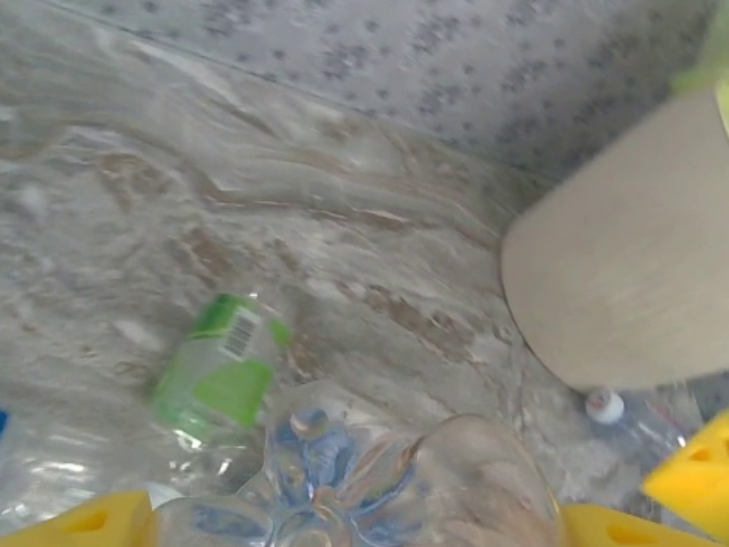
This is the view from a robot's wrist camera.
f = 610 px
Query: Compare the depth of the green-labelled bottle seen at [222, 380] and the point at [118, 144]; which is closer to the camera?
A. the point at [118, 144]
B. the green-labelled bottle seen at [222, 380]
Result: B. the green-labelled bottle seen at [222, 380]
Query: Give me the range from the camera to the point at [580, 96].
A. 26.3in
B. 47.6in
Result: A. 26.3in
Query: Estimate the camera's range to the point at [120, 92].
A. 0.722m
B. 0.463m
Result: B. 0.463m
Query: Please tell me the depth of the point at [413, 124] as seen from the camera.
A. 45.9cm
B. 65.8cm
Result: B. 65.8cm
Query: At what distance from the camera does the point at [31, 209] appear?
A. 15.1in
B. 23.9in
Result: A. 15.1in
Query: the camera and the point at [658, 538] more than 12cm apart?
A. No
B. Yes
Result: A. No
